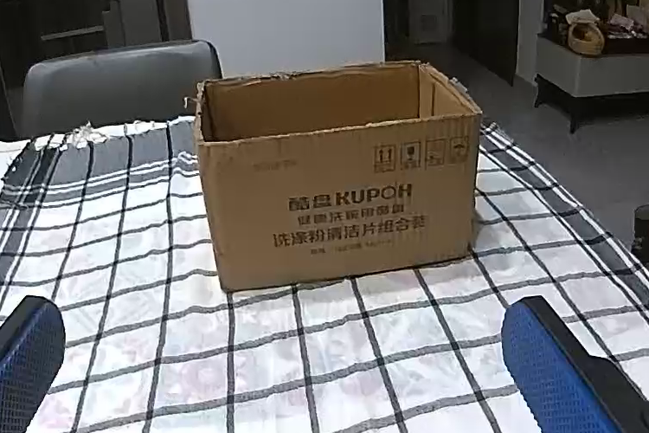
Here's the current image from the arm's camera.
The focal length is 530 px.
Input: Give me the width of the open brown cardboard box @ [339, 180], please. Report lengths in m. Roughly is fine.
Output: 0.23 metres
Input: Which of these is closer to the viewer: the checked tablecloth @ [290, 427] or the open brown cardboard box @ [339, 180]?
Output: The checked tablecloth
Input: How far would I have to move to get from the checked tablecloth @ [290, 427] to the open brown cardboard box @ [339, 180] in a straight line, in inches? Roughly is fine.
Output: 8 inches
